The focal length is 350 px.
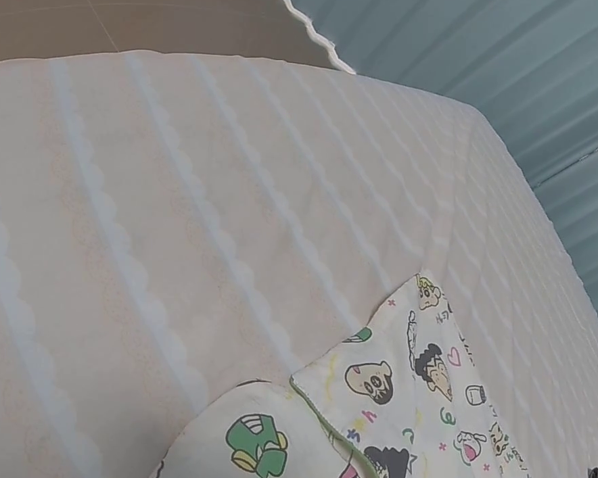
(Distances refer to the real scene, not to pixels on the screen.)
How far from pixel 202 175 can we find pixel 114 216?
89 millimetres

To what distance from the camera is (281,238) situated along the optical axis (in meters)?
0.328

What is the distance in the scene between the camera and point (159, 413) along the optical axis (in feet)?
0.637

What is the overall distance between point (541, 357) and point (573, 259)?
0.961 meters

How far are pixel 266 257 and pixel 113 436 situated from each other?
180 mm

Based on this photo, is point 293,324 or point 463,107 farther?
point 463,107

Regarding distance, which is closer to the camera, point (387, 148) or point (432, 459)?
point (432, 459)

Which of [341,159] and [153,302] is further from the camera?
[341,159]

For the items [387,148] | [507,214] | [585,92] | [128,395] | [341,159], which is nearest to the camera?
[128,395]

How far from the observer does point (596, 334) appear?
809mm

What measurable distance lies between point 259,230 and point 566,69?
1.382m

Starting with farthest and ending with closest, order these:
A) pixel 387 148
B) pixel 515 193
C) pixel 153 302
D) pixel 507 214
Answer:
pixel 515 193, pixel 507 214, pixel 387 148, pixel 153 302

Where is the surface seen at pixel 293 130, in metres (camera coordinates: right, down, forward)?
(-0.010, -0.130, 0.435)

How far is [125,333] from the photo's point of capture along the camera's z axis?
0.702 ft

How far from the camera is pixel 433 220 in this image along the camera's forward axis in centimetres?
50.1

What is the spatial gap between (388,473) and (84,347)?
227mm

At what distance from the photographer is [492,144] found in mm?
983

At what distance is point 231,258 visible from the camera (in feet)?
0.944

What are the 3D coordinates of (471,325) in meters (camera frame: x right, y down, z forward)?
(0.226, 0.107, 0.418)

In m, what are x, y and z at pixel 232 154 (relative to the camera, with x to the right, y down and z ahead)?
(-0.065, -0.082, 0.358)

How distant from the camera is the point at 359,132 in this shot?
52.3 centimetres

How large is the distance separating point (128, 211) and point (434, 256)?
0.356 metres

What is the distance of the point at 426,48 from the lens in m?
1.428
